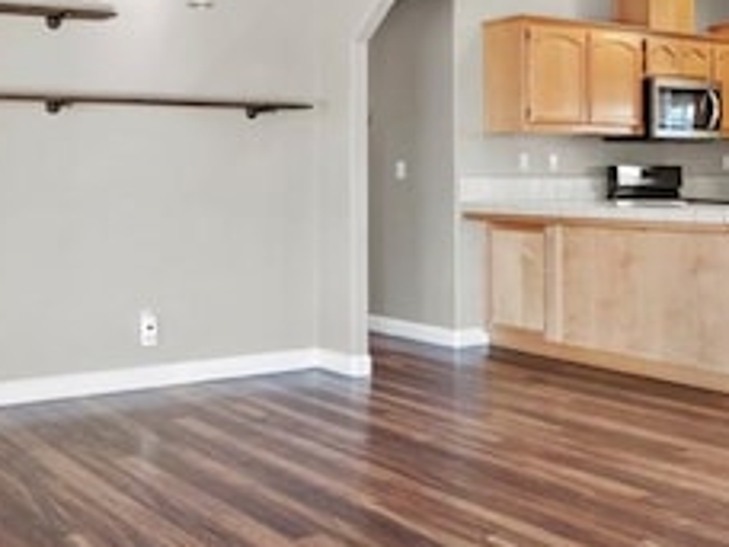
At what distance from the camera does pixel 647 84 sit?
7507 mm

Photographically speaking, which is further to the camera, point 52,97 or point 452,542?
point 52,97

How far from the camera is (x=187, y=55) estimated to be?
5.24 m

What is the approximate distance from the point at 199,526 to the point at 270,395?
6.44 feet

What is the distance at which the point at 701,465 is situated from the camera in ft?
14.2

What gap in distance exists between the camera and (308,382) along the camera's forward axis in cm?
552

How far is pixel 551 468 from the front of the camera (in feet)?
13.6

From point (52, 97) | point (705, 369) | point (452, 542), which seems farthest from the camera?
point (705, 369)

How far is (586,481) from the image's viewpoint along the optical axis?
401cm

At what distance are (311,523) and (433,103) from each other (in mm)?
4191

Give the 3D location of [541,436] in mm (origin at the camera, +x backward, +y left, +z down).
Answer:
(-4653, -730, 711)

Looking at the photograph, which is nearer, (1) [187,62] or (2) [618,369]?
(1) [187,62]

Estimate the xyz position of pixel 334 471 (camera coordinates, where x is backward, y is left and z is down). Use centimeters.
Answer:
(-392, 14, 77)

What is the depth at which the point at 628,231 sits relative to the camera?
6.23m

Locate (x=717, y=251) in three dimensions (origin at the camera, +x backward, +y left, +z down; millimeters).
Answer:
(-5784, -1792, -132)

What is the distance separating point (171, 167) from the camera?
205 inches

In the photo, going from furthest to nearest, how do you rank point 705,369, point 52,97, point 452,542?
point 705,369
point 52,97
point 452,542

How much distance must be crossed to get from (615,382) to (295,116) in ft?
7.63

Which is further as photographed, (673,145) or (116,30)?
(673,145)

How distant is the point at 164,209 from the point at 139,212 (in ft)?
0.53

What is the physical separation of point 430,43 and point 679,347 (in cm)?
253

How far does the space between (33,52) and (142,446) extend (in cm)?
202

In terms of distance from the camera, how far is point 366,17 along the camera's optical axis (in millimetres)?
5552
